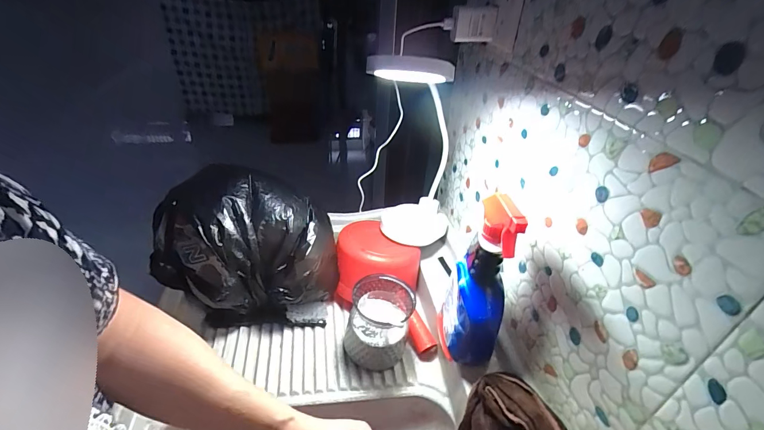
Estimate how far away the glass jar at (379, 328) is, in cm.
60.7
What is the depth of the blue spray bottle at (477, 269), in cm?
49.9
